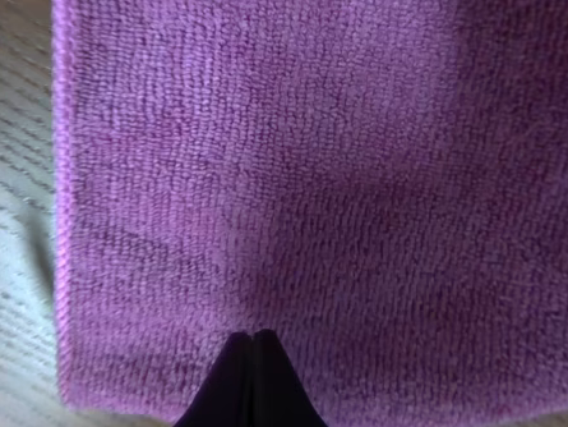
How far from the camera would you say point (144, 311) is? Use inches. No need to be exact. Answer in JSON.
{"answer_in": 4}
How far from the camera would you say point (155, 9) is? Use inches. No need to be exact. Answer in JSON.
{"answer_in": 3}
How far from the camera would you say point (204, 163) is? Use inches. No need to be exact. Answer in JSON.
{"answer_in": 4}
